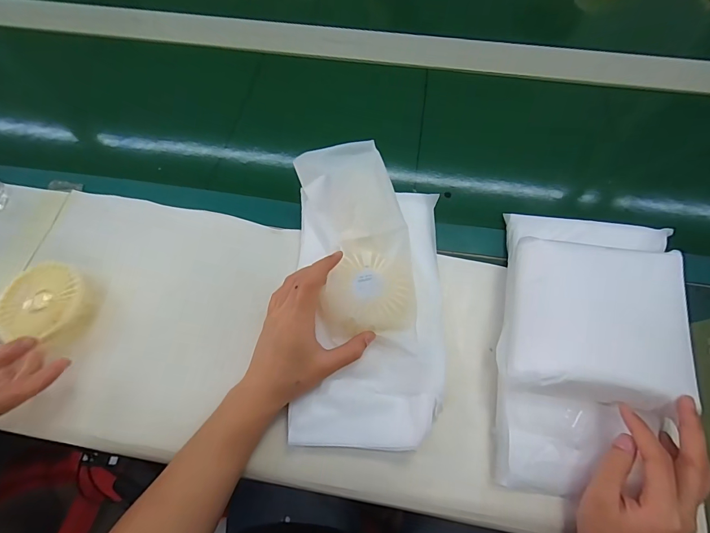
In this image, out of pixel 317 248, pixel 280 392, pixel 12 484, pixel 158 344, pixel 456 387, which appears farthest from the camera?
pixel 12 484

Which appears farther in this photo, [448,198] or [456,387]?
[448,198]

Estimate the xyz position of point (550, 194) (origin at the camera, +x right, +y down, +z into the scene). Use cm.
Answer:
(26.2, -9.6, 49.1)

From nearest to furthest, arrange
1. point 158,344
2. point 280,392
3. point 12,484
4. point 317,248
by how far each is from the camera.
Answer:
point 280,392 → point 317,248 → point 158,344 → point 12,484

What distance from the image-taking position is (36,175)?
0.47 m

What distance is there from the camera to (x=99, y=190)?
490mm

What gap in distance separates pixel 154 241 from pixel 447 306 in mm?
363

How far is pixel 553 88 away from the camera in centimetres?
102.9

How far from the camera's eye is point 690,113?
815 mm

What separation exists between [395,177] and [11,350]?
1.408 feet

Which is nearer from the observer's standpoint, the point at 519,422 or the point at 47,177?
the point at 519,422

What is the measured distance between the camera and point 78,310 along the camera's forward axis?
38.5 centimetres

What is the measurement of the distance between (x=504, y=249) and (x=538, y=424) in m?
0.19

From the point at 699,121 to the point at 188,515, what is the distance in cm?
114.2

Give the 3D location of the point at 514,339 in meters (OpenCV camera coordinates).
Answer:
(0.151, 0.069, 0.347)

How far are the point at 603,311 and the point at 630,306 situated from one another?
22mm

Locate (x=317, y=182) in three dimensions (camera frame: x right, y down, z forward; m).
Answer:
(-0.041, -0.091, 0.396)

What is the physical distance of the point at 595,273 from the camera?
1.142 feet

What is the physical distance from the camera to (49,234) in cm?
45.4

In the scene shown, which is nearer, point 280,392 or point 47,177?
point 280,392

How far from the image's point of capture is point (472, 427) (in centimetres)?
35.5

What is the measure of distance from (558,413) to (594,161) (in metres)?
0.98

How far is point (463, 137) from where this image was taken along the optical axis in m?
1.22
